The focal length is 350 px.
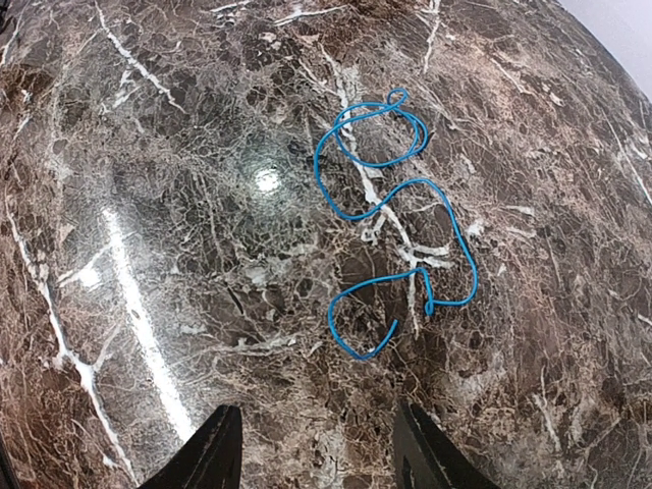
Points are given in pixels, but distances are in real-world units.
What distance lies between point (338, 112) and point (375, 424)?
200 mm

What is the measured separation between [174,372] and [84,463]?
0.327 feet

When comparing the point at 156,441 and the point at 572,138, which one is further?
the point at 572,138

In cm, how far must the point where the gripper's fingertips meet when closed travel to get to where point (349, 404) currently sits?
9.2

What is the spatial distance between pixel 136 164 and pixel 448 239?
218mm

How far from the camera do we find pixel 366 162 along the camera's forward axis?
0.219 metres

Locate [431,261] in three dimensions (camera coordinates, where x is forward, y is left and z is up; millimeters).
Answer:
(200, -68, -9)

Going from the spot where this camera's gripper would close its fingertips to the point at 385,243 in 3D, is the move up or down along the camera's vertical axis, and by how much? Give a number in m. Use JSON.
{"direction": "up", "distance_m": 0.053}

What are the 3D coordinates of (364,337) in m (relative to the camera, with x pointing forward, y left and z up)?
(0.188, -0.027, -0.051)

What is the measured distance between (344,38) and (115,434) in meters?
0.336

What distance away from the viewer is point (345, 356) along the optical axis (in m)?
0.185

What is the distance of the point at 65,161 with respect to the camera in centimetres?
22.8

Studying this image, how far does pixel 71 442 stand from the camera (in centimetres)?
16.6

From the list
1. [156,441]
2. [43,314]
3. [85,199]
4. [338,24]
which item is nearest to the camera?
[156,441]

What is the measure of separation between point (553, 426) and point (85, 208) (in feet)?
1.155

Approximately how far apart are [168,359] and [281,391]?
0.226 feet

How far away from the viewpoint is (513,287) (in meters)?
0.194

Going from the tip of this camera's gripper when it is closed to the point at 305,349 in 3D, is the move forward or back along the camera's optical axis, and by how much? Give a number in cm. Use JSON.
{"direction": "forward", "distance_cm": 9.3}

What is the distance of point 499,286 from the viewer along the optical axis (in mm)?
194

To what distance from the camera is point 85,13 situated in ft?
0.965

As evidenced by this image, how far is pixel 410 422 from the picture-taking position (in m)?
0.083

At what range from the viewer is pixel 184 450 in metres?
0.067

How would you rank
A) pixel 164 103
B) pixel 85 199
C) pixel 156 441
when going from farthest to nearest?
pixel 164 103 > pixel 85 199 > pixel 156 441

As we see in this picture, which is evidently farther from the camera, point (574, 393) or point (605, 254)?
point (605, 254)

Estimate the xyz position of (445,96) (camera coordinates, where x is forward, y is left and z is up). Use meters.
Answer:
(0.236, -0.098, 0.113)

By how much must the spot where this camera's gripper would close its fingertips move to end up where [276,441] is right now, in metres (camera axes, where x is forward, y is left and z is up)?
(0.078, 0.022, -0.056)

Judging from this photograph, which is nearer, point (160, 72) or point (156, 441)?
point (156, 441)
